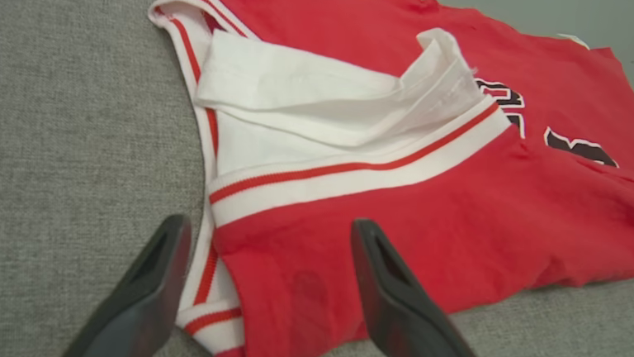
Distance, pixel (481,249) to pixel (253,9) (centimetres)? Somewhere around 14.2 centimetres.
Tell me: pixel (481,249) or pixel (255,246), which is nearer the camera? Pixel (255,246), I think.
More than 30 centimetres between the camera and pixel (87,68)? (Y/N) N
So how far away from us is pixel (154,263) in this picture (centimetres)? Looks like 8.6 centimetres.
